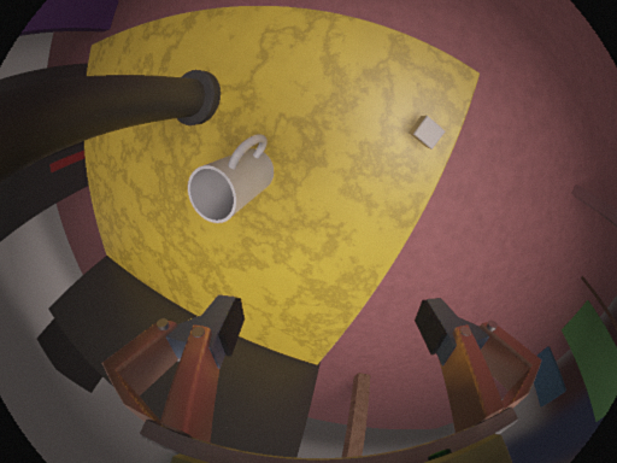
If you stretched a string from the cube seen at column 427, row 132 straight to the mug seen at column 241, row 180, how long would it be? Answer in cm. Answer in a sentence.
The cube seen at column 427, row 132 and the mug seen at column 241, row 180 sit about 21.6 centimetres from each other.
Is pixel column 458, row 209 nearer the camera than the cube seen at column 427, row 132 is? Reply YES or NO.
NO
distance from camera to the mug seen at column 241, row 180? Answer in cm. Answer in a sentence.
Relative to the camera, the mug seen at column 241, row 180 sits at a depth of 21.9 centimetres.
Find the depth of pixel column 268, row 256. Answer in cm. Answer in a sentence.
Along the camera's viewing axis, pixel column 268, row 256 is 38.1 centimetres out.
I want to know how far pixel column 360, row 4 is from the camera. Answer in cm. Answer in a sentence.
Seen from the camera, pixel column 360, row 4 lies at a depth of 53.3 centimetres.
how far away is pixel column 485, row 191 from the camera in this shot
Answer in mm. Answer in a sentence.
Pixel column 485, row 191 is at a depth of 801 millimetres.
